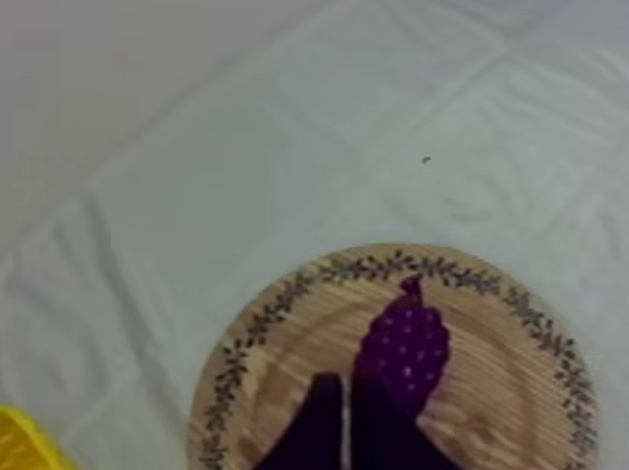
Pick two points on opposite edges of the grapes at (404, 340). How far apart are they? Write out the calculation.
True size: about 6.9 cm
Edge pixels: (372, 320), (445, 366)
Size in the image = sqrt((445 - 372)^2 + (366 - 320)^2) = 86 px
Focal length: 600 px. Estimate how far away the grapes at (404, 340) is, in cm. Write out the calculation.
Distance = focal length * true size / size in the image = 600 * 6.9 / 86 = 48.1 cm
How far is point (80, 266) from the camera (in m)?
0.60
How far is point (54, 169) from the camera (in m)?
0.59
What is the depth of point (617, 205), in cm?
51.7
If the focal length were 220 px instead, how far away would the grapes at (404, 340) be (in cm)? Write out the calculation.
Distance = focal length * true size / size in the image = 220 * 6.9 / 86 = 17.7 cm
